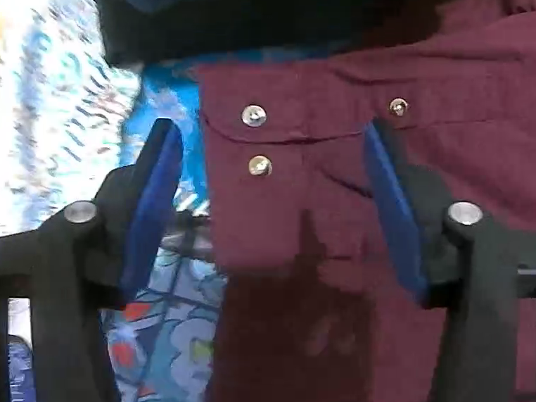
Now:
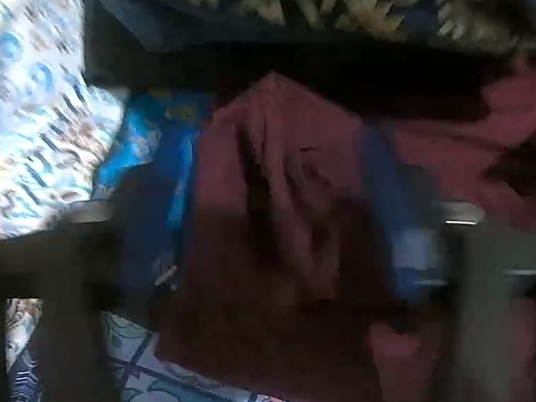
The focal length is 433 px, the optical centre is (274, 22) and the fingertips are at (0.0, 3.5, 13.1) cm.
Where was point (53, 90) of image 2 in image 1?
[81, 73]
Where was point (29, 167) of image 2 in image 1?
[68, 133]
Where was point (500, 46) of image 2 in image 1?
out of view
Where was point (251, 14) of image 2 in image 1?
out of view
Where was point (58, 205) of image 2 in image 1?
[95, 161]
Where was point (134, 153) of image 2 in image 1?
[151, 106]
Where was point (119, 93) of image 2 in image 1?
[135, 67]
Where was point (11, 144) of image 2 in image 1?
[52, 118]
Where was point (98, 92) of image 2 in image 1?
[118, 71]
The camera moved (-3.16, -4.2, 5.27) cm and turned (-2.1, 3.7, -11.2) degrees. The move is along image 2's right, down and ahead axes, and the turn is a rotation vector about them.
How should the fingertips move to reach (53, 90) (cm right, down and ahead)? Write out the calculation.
Same point in image 1: (81, 73)
Lens distortion: too large to triangulate
Depth by eye ≈ 21.8 cm
Right of the camera ≈ -12.4 cm
Down from the camera ≈ 3.8 cm
Offset = (right, down, depth) - fingertips = (-12.4, 3.8, 21.8) - (0.0, 3.5, 13.1) = (-12.4, 0.3, 8.7) cm
Is that point where the fingertips would close? no
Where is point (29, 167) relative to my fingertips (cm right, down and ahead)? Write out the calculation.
Same point in image 1: (68, 133)
Lens distortion: too large to triangulate
Depth by eye ≈ 19.0 cm
Right of the camera ≈ -12.8 cm
Down from the camera ≈ 7.6 cm
Offset = (right, down, depth) - fingertips = (-12.8, 7.6, 19.0) - (0.0, 3.5, 13.1) = (-12.8, 4.1, 5.9) cm
Is that point where the fingertips would close? no
